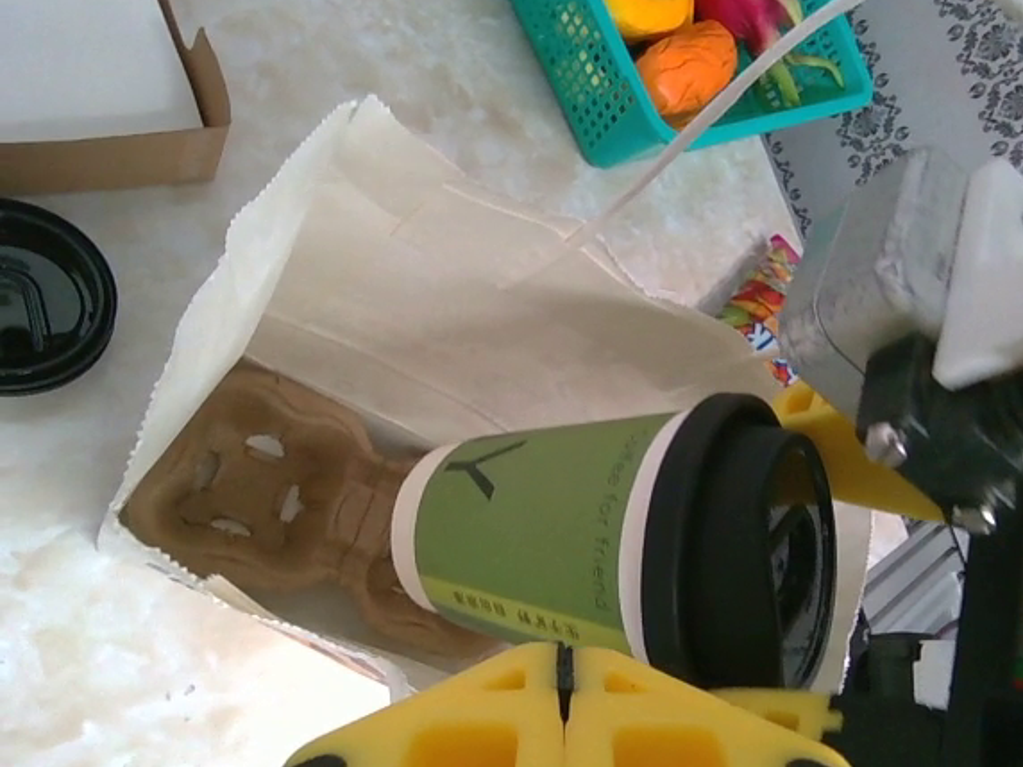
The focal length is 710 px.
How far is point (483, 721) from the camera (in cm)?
7.2
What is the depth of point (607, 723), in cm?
7.1
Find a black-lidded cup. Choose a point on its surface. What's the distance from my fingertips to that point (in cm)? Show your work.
Where the fingertips would meet: at (566, 682), depth ≈ 9.4 cm
Black-lidded cup: at (45, 295), depth ≈ 34.1 cm
Ahead = object depth − fingertip depth = 34.1 − 9.4 = 24.7 cm
Right of the fingertips ≈ -25.4 cm
Down from the fingertips ≈ -9.8 cm
Distance = √(ahead² + right² + down²) = √(24.7² + (-25.4)² + (-9.8)²) = 36.8 cm
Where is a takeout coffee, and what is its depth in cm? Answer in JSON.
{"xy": [537, 528], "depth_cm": 18.4}
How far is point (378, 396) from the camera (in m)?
0.369
